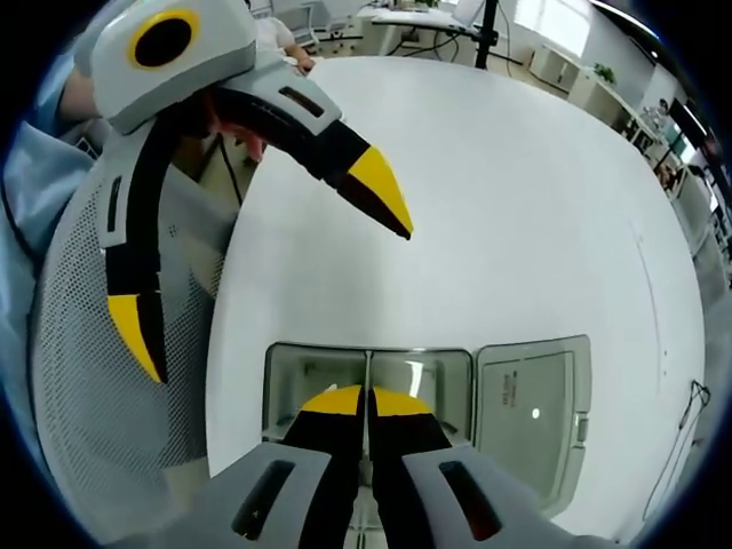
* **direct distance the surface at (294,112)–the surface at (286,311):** 5 inches.
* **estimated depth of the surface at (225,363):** 6 inches.
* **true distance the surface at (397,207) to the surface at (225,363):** 7 inches.
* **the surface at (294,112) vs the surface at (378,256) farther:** The surface at (378,256).
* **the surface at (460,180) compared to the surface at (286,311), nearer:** The surface at (286,311).
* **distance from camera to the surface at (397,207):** 4 inches.
